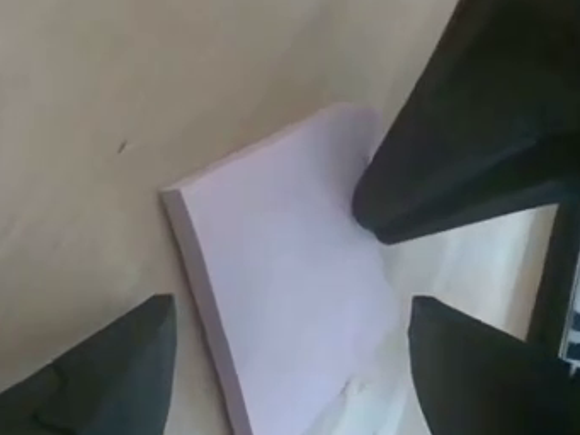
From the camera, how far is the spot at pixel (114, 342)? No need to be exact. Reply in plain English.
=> Close to 84 millimetres.
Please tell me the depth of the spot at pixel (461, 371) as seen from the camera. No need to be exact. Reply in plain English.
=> About 85 millimetres from the camera.
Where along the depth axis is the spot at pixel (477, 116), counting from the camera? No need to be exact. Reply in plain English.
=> Roughly 158 millimetres from the viewpoint.
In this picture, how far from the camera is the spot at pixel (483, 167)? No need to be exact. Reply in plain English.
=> Around 161 millimetres.
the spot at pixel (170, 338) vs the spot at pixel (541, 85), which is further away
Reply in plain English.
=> The spot at pixel (541, 85) sits farther back.
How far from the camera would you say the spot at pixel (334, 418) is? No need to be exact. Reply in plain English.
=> I'd estimate 162 millimetres.
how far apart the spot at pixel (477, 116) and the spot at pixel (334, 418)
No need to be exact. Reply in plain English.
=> 94 millimetres
